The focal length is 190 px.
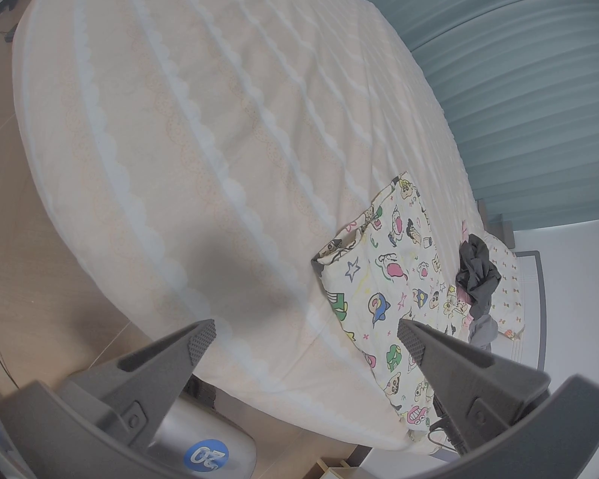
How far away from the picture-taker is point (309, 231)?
20.5 cm

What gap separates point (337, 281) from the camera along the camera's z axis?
18.9 centimetres

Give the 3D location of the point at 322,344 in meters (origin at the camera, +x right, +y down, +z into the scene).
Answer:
(0.025, 0.118, 0.204)

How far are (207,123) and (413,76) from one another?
37.05 inches

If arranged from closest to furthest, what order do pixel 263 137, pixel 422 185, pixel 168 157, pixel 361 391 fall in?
pixel 168 157, pixel 263 137, pixel 361 391, pixel 422 185

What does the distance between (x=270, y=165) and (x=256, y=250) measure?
8.5 centimetres

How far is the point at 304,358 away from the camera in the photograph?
0.623ft

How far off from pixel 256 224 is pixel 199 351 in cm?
11.3

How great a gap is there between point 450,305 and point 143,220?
2.111ft

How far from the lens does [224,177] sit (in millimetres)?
157

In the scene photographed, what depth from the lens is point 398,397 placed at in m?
0.276

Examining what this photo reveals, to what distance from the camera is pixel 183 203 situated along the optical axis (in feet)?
0.454

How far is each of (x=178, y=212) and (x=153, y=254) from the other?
0.037 m

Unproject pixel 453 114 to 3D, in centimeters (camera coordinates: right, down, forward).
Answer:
(108.4, -87.1, 97.7)

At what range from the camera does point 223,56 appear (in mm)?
157

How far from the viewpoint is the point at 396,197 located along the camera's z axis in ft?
1.035

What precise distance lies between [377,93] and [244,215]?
413mm

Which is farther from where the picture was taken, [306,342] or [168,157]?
[306,342]

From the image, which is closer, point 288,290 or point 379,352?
point 288,290

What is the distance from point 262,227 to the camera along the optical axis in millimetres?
175

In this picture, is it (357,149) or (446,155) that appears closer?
(357,149)

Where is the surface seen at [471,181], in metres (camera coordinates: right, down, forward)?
(1.398, -0.455, 1.204)

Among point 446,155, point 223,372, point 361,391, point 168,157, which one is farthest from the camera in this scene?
point 446,155
